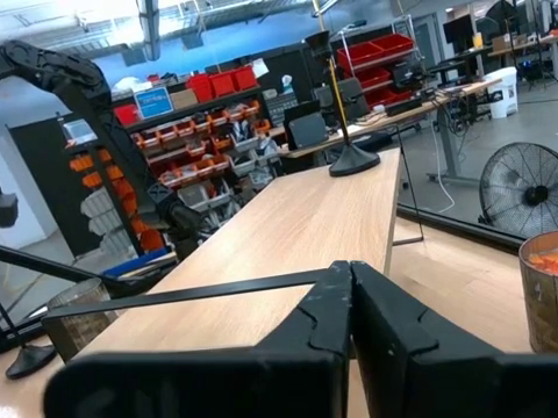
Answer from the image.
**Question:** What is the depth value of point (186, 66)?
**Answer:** approximately 174.3 in

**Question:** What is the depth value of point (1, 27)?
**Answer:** approximately 156.6 in

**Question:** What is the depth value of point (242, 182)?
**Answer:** approximately 107.9 in

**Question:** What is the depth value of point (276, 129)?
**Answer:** approximately 112.8 in

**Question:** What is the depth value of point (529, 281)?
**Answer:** approximately 10.8 in

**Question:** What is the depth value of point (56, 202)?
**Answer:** approximately 159.3 in

